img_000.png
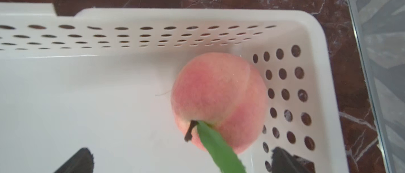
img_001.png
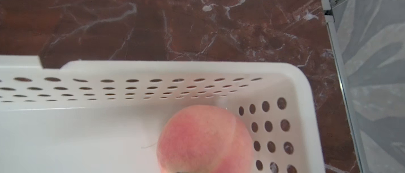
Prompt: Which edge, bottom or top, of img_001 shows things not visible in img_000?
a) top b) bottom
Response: a)

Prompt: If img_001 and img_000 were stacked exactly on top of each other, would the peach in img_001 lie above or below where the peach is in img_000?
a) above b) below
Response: b)

